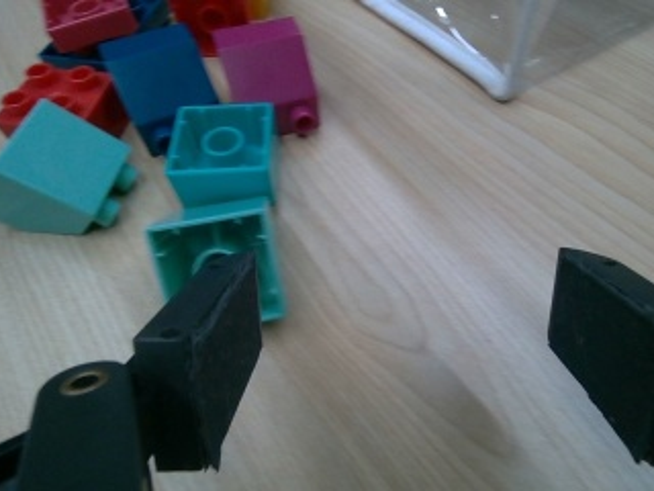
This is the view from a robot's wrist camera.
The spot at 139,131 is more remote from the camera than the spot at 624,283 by 97mm.
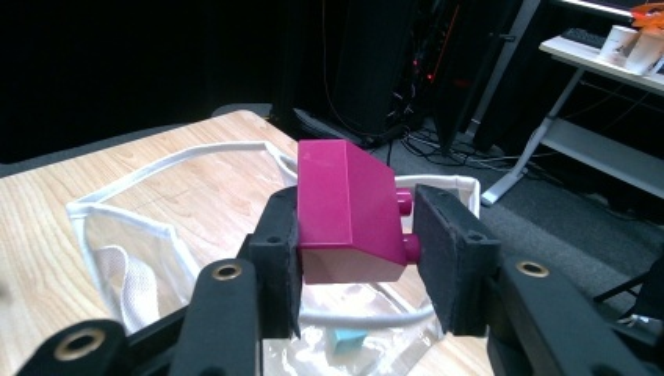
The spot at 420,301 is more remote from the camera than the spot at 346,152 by 299mm.
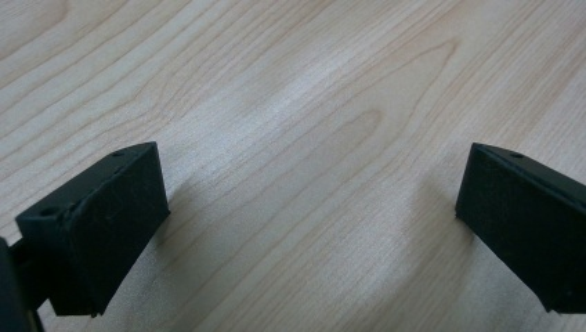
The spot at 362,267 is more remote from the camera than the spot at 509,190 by 22mm.
